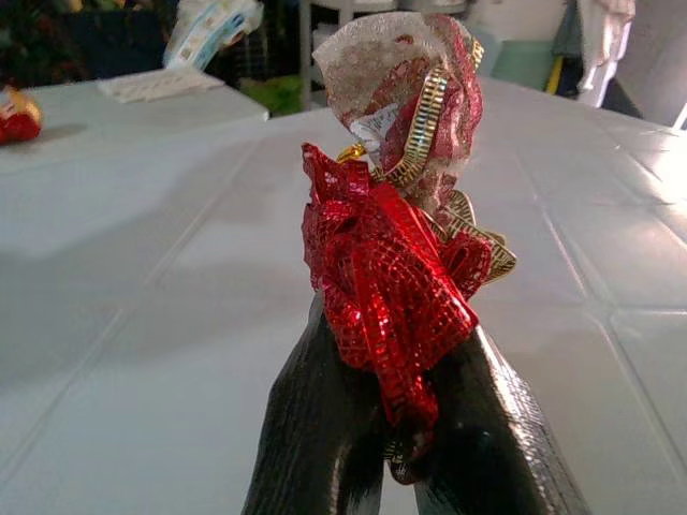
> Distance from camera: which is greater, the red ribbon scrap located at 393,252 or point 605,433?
Point 605,433
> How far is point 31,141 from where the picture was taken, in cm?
~93.2 cm
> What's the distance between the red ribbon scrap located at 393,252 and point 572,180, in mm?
~323 mm
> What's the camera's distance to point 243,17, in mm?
~1467 mm
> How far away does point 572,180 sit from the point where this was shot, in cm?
~33.5 cm
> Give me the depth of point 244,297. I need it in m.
~0.197 m
